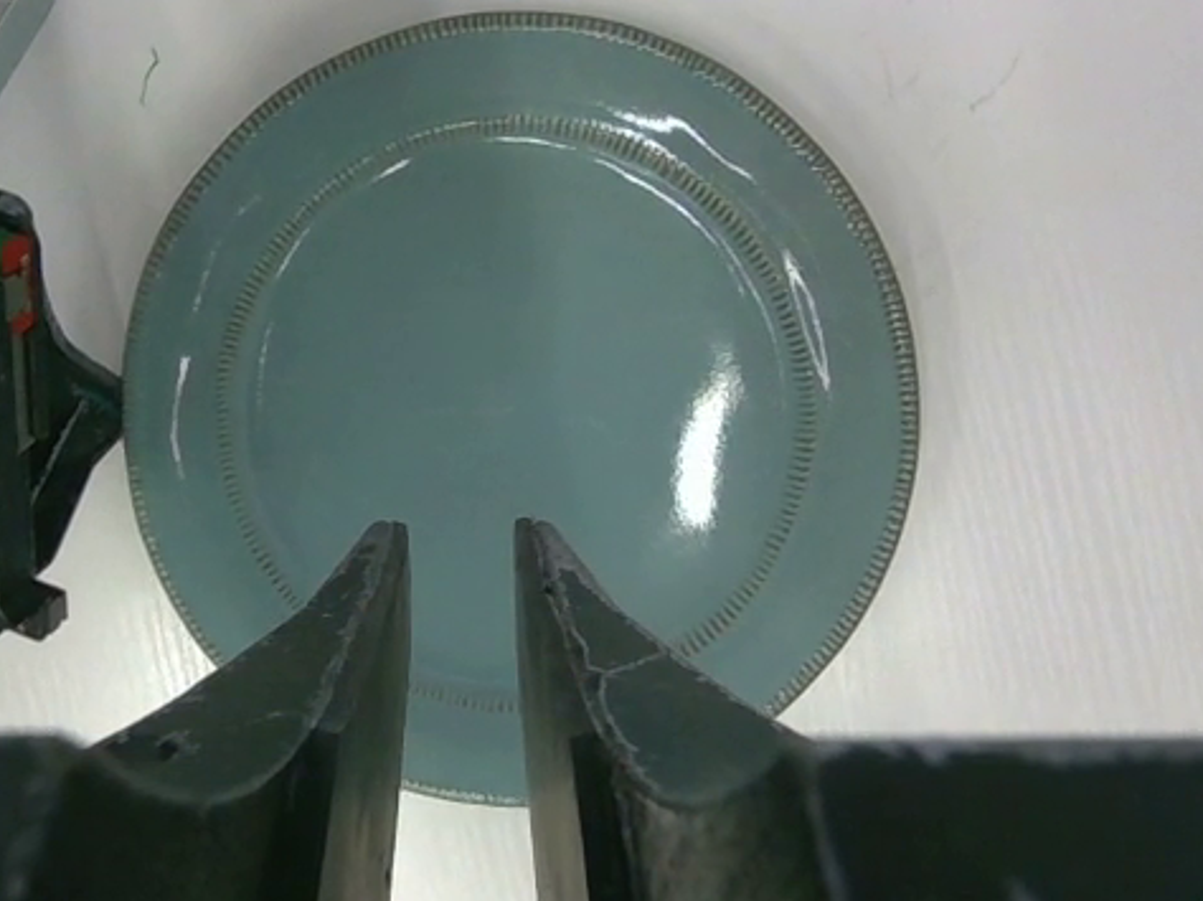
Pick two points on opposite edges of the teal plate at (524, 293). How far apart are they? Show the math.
Physical size ≈ 23.0 cm
Edges: (142, 528), (888, 263)
Apparent size = √((888 − 142)² + (528 − 263)²) = 792 px
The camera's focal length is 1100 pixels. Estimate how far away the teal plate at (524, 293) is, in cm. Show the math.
Distance from the camera = focal length × physical size ÷ apparent size = 1100 × 23.0 ÷ 792 = 31.9 cm
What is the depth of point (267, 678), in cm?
9.0
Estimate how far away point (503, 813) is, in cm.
33.5
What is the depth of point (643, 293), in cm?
31.7
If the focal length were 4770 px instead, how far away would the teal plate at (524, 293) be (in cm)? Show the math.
Distance from the camera = focal length × physical size ÷ apparent size = 4770 × 23.0 ÷ 792 = 138.5 cm
